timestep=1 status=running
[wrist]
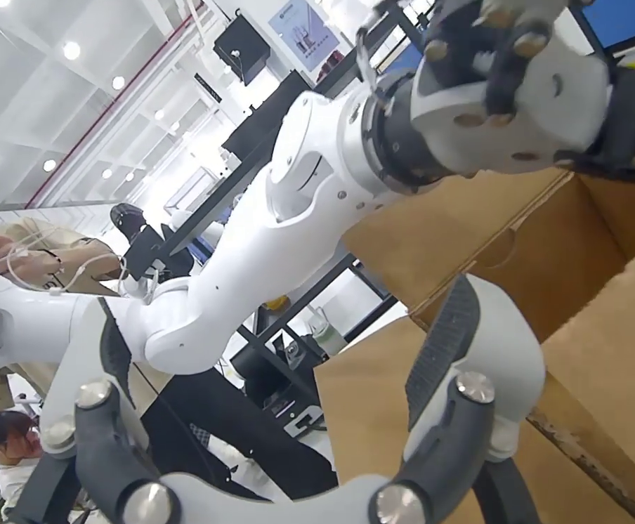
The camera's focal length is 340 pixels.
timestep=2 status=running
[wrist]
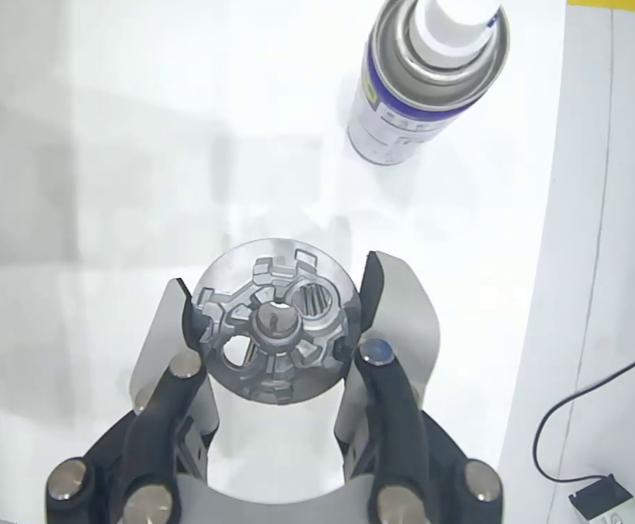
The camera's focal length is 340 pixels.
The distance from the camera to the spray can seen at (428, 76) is 10.7 centimeters.
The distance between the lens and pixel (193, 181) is 21.2 centimeters.
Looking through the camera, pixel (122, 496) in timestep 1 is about 5.7 centimeters away.
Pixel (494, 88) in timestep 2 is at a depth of 20.1 centimeters.
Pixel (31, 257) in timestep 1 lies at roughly 75.3 centimeters from the camera.
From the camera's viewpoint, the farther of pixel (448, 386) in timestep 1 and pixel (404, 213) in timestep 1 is pixel (404, 213) in timestep 1.
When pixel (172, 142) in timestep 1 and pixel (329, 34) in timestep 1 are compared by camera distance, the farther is pixel (172, 142) in timestep 1.
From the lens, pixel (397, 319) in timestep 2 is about 9.8 centimeters away.
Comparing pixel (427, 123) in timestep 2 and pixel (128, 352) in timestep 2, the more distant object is pixel (128, 352) in timestep 2.
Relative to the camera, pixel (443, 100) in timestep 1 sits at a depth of 15.2 centimeters.
